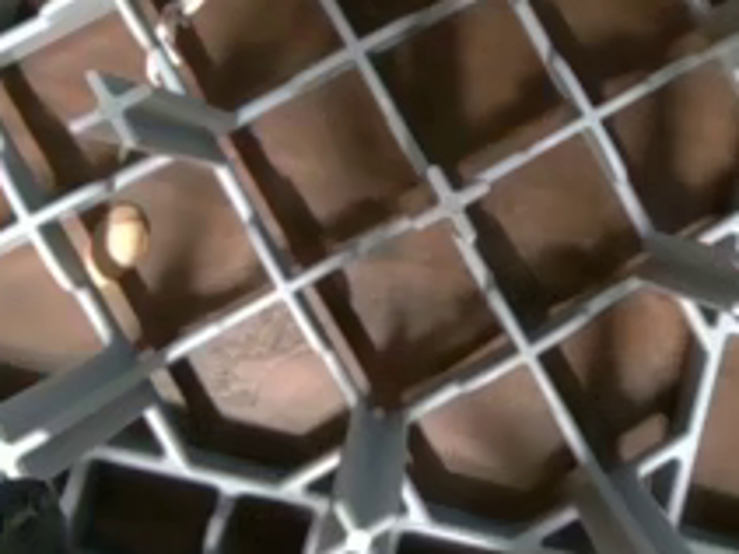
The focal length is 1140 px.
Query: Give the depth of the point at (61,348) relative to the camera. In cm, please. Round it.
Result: 28cm
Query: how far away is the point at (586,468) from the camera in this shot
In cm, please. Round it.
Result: 26cm
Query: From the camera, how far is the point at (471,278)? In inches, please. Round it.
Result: 11in
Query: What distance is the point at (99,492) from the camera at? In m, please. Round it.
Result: 0.28m
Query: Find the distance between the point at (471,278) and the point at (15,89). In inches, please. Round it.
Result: 4in
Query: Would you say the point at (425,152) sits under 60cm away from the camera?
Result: yes
